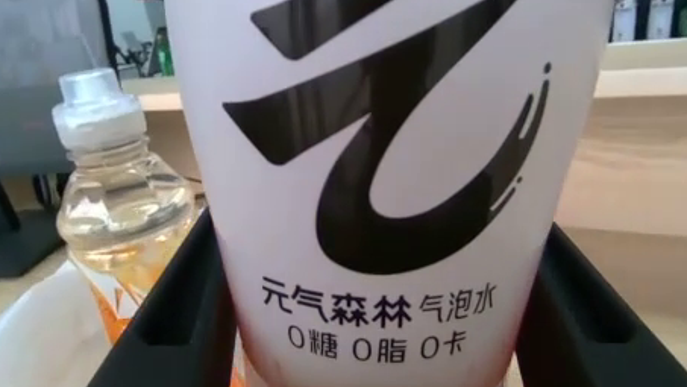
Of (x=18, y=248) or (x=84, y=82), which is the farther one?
(x=18, y=248)

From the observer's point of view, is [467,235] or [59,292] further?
[59,292]

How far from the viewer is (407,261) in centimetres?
7.3

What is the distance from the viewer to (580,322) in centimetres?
8.6

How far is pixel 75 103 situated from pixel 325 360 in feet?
0.66

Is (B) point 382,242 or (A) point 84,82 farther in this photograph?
(A) point 84,82

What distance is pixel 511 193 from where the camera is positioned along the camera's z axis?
0.235 feet

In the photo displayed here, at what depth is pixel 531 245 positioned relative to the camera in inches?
3.18

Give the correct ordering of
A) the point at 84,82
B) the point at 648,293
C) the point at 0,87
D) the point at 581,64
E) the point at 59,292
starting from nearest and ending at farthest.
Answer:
the point at 581,64, the point at 84,82, the point at 59,292, the point at 648,293, the point at 0,87

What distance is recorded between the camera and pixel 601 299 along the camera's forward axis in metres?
0.09

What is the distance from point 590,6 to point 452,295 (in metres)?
0.04

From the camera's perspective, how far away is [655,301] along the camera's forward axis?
0.40m

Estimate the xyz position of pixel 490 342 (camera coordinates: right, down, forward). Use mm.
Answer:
(26, 26, 86)

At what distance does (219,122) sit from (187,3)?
0.02 m

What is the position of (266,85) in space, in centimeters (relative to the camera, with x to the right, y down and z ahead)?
(-1.0, -1.4, 6.4)

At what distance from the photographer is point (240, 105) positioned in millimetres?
67

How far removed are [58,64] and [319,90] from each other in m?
0.62

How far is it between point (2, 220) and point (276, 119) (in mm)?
755

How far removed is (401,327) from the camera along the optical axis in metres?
0.08

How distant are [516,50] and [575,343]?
1.87 inches

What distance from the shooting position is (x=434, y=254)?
7.3cm

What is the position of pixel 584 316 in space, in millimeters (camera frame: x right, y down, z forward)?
(43, 22, 87)

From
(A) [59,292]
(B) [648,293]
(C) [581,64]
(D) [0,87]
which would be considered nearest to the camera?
(C) [581,64]
